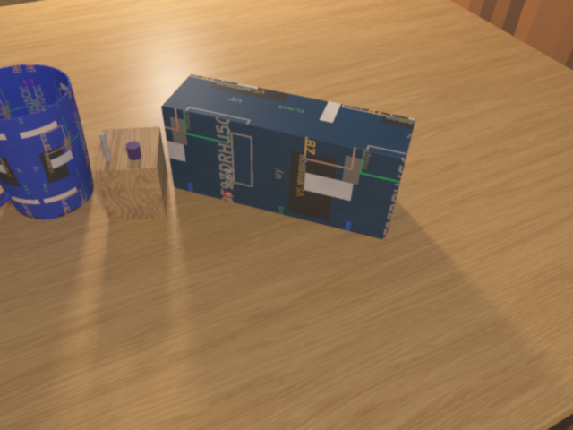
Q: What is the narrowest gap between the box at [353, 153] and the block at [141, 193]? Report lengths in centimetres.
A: 0.7 centimetres
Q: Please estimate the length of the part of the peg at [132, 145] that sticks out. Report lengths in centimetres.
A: 1.4 centimetres
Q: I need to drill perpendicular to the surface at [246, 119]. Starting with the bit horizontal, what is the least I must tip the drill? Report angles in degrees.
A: 88 deg
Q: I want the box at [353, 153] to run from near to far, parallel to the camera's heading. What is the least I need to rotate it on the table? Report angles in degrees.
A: 74 deg
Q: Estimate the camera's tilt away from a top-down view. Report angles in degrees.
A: 45 deg
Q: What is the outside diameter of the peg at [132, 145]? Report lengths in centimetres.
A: 1.3 centimetres
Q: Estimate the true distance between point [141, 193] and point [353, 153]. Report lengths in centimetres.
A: 21.7 centimetres
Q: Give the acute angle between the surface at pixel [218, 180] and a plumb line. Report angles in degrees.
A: 0 deg
